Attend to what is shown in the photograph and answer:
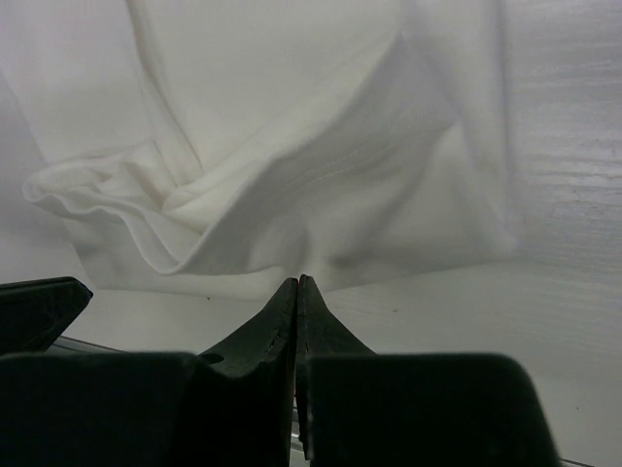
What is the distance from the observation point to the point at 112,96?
188 millimetres

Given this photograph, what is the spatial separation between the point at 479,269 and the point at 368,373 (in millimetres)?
146

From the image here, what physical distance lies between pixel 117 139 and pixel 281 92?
0.322 ft

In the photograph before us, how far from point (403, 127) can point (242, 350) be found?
0.102 metres

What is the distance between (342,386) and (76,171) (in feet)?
0.733

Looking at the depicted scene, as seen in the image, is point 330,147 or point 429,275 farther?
point 429,275

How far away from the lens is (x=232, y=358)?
0.073 meters

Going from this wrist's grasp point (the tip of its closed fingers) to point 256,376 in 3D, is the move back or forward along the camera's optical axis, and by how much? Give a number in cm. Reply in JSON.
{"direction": "back", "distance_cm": 10.2}

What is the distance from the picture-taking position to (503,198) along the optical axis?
147 millimetres

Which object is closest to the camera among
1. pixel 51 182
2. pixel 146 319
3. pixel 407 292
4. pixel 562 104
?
pixel 562 104

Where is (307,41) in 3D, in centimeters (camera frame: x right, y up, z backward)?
(-0.2, 7.4, -14.6)

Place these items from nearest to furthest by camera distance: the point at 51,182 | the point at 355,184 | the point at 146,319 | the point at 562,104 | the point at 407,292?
the point at 562,104 < the point at 355,184 < the point at 407,292 < the point at 51,182 < the point at 146,319

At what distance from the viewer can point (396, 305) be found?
18.6cm

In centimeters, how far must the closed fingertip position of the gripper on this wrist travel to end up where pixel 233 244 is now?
4.2

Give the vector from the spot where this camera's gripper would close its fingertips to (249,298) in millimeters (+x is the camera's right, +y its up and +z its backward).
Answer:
(-31, -16, -68)

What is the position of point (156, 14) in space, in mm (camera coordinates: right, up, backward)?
(-66, 94, -161)

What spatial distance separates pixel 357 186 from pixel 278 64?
0.058m

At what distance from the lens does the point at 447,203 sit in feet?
0.497

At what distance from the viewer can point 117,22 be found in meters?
0.169

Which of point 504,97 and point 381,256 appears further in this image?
point 381,256

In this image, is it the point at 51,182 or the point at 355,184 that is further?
the point at 51,182

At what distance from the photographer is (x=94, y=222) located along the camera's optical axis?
22.7 cm

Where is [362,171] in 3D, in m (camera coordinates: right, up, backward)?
(0.020, 0.026, -0.154)

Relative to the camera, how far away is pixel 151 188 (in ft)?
0.641

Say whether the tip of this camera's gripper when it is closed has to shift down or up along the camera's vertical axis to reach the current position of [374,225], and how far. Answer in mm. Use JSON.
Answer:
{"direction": "up", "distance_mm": 24}

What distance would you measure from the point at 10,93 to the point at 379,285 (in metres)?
0.227

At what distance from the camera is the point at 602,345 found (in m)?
0.160
